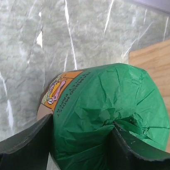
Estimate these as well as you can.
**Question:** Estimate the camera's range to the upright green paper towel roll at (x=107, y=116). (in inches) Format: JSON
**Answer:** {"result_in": 4.4}

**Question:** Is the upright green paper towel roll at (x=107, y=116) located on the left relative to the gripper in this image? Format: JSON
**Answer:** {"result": false}

